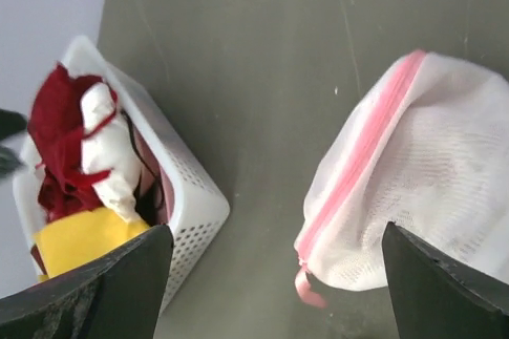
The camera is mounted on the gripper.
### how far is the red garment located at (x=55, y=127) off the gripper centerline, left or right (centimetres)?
left: 23.8 cm

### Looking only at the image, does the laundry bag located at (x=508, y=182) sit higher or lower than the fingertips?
higher

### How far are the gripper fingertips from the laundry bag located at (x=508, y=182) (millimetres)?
147 mm

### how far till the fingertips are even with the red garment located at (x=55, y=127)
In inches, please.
9.2 in

